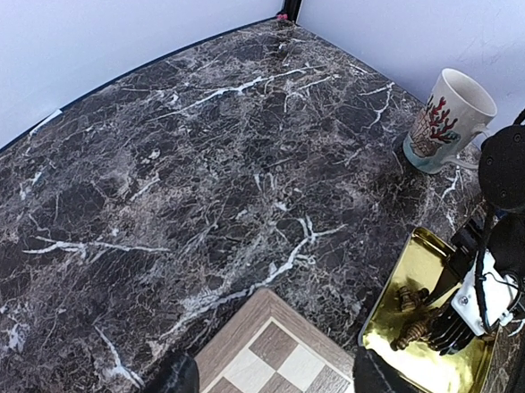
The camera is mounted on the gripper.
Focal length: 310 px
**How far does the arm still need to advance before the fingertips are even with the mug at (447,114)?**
28.7 cm more.

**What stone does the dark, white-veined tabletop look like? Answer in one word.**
Marble

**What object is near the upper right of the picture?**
It is a white mug with a red coral design.

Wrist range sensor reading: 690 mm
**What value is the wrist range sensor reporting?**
The wrist range sensor is reporting 690 mm.

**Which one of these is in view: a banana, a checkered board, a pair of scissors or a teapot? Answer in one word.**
Board

